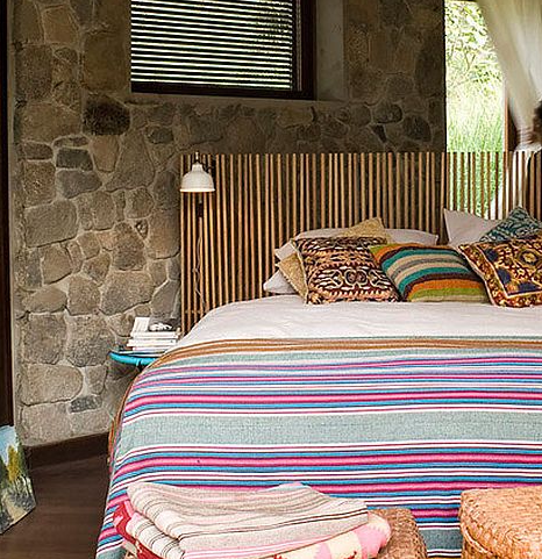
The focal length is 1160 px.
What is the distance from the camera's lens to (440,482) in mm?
3047

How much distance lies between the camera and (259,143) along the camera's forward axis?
5.86 metres

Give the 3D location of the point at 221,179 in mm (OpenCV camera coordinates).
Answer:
(-224, -467, 5464)

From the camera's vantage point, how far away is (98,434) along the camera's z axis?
17.7 feet

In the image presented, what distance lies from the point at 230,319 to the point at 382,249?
1003 millimetres

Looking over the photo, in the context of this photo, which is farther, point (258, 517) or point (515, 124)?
point (515, 124)

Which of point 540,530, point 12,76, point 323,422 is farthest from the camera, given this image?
point 12,76

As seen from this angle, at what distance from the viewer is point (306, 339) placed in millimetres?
3578

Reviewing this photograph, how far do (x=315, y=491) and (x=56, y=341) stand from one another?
2.66 meters

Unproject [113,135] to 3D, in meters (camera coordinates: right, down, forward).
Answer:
(-0.71, -0.66, 5.38)

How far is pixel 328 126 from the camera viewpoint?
6.07 metres

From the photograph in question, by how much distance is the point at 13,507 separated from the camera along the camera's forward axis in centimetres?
442

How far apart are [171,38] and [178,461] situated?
3.25m

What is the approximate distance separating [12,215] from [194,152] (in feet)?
3.02

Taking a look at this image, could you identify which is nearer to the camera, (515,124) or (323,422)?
(323,422)

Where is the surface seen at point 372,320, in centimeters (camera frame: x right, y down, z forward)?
(34, 13, 379)

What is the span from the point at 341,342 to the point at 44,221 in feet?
6.91

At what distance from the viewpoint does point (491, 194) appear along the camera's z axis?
18.1ft

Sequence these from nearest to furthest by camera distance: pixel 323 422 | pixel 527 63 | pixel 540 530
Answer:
pixel 540 530 → pixel 323 422 → pixel 527 63

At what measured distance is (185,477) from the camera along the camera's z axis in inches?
121

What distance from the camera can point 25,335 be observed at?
5.17m

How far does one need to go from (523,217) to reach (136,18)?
7.25ft
